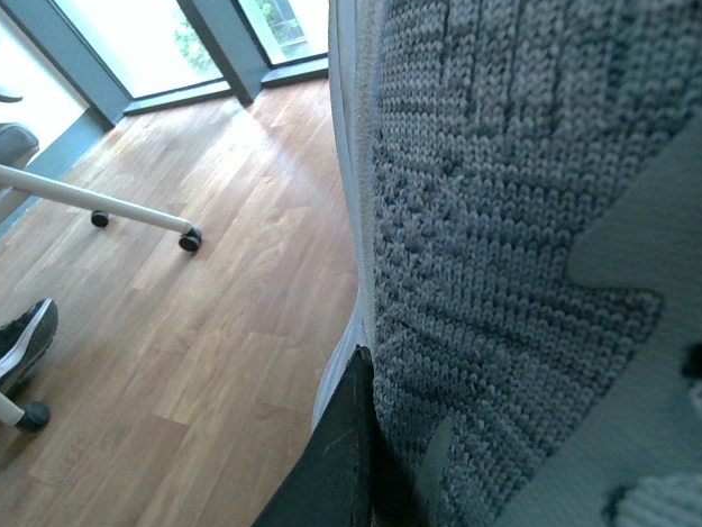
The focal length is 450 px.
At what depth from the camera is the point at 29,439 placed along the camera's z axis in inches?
36.84

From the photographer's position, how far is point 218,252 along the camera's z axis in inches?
43.97

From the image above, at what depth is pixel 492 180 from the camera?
61 mm

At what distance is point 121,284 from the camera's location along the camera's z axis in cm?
120.8

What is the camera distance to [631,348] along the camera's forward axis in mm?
57

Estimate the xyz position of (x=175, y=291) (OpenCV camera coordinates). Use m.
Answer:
(-0.424, 0.068, 1.080)

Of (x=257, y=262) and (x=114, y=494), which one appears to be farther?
(x=257, y=262)

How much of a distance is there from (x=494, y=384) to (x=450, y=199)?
0.027 m

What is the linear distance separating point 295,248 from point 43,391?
681 mm

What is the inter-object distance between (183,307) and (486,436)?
1.043m

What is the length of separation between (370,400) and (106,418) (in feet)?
3.274

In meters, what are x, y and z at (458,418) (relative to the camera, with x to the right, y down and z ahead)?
(0.016, 0.023, 0.066)

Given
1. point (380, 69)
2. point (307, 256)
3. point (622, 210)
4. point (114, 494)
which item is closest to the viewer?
point (622, 210)

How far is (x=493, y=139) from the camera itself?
0.061m

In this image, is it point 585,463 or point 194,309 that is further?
point 194,309

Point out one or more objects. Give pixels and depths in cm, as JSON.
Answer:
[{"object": "grey knit shoe", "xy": [529, 216], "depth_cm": 5.9}]

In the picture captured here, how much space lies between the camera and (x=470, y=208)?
2.47 inches

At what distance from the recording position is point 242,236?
1121 millimetres
